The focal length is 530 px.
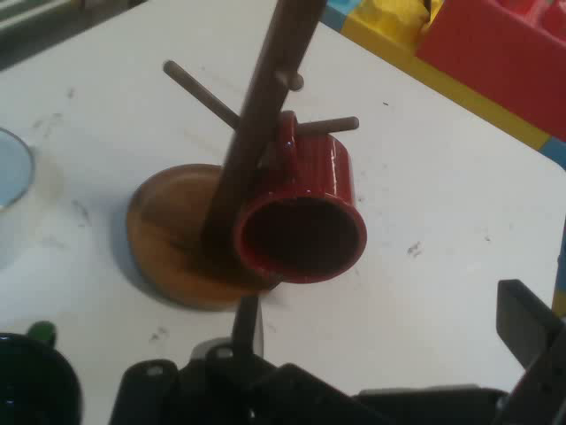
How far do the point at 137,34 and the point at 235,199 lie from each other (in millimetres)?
316

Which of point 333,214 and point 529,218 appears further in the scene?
point 529,218

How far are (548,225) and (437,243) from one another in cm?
18.0

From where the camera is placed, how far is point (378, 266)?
0.524 metres

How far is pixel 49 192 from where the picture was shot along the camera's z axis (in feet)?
1.493

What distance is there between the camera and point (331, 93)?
683mm

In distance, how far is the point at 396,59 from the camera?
104.0 cm

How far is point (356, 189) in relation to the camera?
0.584 metres

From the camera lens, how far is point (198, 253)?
0.448 m

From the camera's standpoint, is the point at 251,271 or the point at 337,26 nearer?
the point at 251,271

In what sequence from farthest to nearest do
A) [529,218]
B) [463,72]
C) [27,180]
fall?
[463,72] → [529,218] → [27,180]

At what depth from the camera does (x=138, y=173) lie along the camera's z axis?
1.636 feet

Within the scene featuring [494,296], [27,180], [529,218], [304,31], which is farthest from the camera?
[529,218]

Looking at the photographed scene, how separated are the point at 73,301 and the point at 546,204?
0.569 m

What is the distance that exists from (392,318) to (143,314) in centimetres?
22.2

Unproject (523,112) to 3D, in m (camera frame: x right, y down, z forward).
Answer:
(0.446, -0.183, 1.001)

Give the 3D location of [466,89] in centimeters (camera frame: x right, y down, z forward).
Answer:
(34.6, -23.1, 101.9)

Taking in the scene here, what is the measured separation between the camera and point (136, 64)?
0.592 meters

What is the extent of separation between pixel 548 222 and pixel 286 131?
437mm

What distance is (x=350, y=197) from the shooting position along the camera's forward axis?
0.389 metres

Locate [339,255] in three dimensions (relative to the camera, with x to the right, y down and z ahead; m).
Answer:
(0.044, 0.034, 0.418)

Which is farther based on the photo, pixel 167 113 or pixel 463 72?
pixel 463 72

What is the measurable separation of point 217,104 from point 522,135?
32.75 inches
